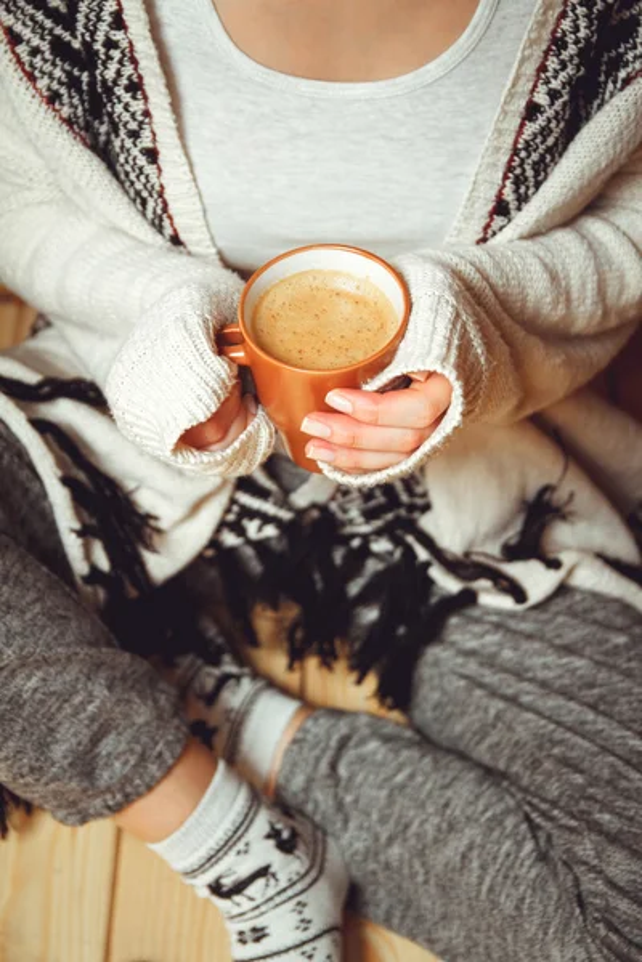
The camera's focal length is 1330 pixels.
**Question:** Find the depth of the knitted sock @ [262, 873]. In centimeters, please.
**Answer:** About 81.0 centimetres

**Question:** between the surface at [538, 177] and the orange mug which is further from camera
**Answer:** The surface at [538, 177]

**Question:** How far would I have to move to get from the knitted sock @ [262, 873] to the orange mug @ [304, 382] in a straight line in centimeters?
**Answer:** About 34.7 centimetres

